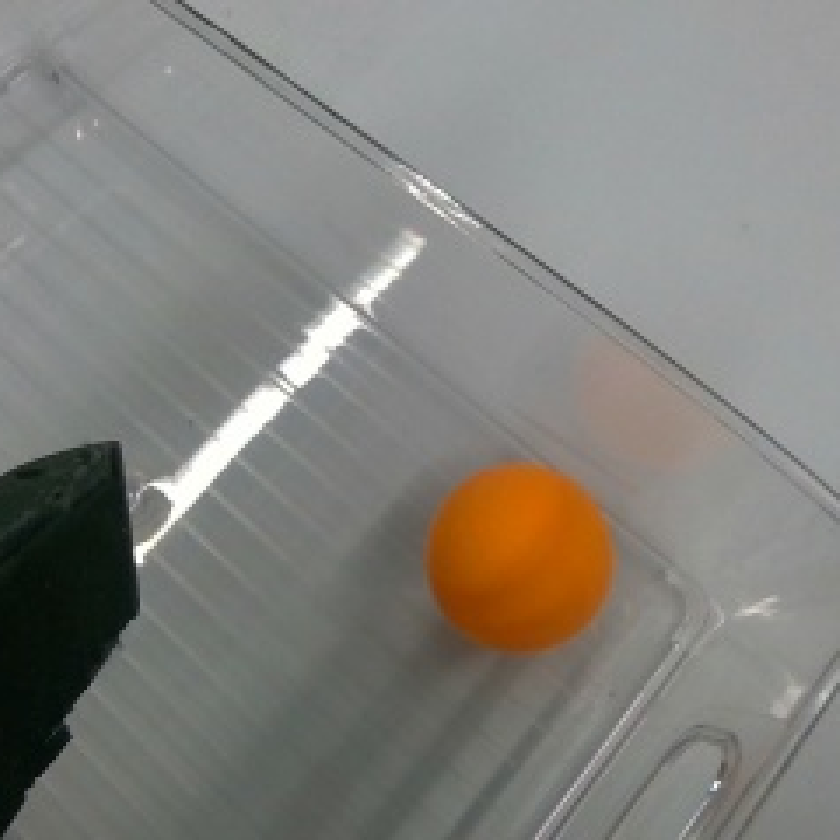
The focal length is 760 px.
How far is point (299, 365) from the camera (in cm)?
19.8
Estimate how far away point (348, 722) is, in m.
0.17
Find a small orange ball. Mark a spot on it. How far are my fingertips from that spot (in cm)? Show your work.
Where the fingertips would meet: pixel (506, 463), depth ~ 11.2 cm
Small orange ball: pixel (516, 544), depth ~ 14.9 cm
Forward = object depth - fingertip depth = 14.9 - 11.2 = 3.7 cm
Right of the fingertips ~ 0.5 cm
Down from the fingertips ~ 1.8 cm
Straight-line distance = sqrt(forward**2 + right**2 + down**2) = sqrt(3.7**2 + 0.5**2 + 1.8**2) = 4.1 cm
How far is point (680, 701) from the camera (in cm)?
17.7
